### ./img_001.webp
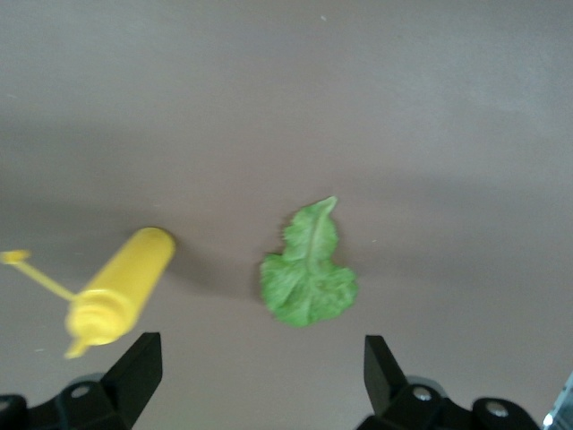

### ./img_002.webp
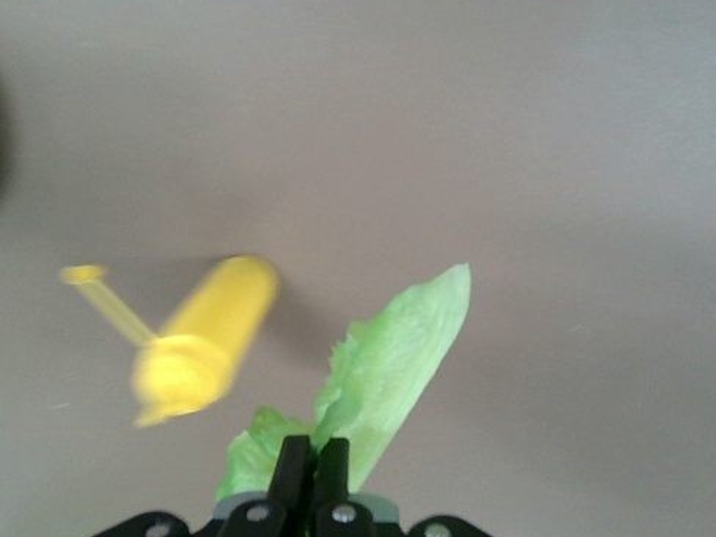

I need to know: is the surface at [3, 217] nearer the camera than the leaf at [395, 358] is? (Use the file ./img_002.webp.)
No.

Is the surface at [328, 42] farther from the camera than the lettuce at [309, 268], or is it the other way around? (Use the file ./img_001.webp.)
The lettuce at [309, 268] sits farther back.

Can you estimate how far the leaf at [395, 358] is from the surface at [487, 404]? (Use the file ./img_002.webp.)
Best guess: 304 millimetres.

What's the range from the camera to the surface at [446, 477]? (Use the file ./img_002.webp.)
500 millimetres or so.

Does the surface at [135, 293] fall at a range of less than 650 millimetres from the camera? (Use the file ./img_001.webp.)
Yes.

